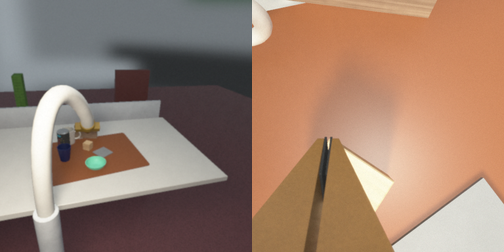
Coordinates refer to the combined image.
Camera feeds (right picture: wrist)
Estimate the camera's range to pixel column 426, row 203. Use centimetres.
Around 17.8cm.
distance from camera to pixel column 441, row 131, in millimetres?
Around 183mm.
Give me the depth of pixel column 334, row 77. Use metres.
Around 0.183m.
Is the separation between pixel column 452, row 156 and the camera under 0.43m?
Yes.
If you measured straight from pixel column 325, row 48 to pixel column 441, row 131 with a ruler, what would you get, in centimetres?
Around 9.9cm.
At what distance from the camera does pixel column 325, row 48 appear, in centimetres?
Around 18.4cm.
